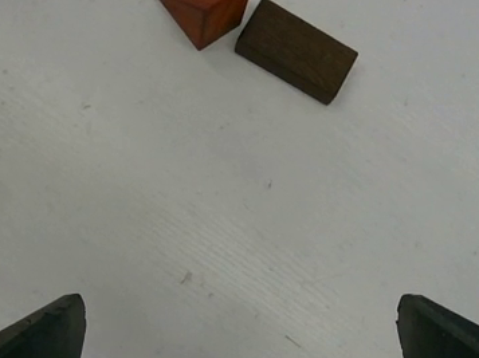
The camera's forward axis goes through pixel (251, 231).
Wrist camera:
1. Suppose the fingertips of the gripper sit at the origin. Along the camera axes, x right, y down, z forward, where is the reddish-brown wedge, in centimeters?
(-2.1, -12.4, 9.6)
